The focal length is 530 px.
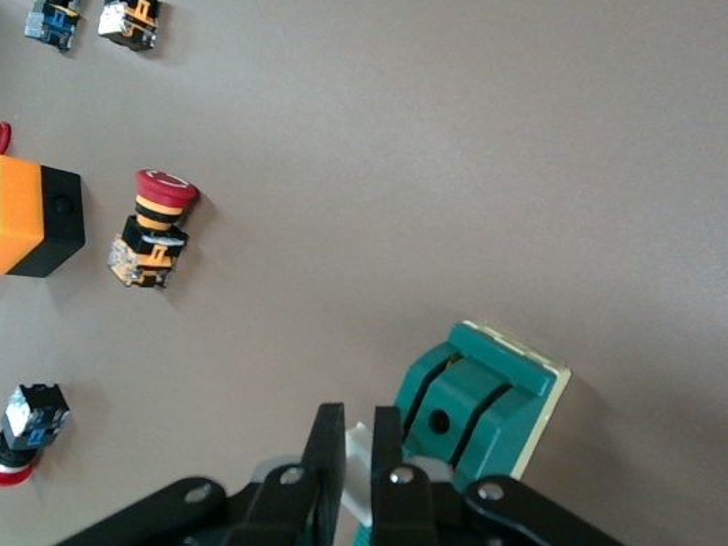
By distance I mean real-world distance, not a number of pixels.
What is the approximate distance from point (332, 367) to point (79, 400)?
0.867ft

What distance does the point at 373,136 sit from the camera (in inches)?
11.02

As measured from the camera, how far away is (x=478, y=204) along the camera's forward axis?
0.782 feet

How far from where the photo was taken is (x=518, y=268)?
0.733 ft

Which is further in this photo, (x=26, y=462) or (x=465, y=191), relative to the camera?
(x=26, y=462)

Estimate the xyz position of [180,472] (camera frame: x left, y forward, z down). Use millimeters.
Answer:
(115, 345, 126)

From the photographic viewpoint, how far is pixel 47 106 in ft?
1.773

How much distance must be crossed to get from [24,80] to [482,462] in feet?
2.103

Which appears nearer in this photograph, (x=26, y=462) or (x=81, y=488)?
(x=81, y=488)

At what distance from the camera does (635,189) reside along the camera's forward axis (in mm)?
198

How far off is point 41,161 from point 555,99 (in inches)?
19.87

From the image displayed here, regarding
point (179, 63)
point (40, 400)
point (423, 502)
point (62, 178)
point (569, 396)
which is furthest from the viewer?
point (62, 178)

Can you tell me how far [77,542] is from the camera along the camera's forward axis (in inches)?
3.99

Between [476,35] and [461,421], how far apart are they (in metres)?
0.179

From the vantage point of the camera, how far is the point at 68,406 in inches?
17.39

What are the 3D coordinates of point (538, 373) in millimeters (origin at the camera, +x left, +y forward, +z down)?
(-63, 190, 36)

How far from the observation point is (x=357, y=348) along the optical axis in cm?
27.1

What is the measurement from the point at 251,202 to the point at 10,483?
1.044 feet

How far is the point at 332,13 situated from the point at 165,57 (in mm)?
173

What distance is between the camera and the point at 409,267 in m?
0.257

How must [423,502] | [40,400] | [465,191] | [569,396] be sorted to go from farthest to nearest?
[40,400] > [465,191] > [569,396] > [423,502]

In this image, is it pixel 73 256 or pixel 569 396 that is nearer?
pixel 569 396

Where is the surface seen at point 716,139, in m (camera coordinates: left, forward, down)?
(-0.127, 0.183, -0.048)
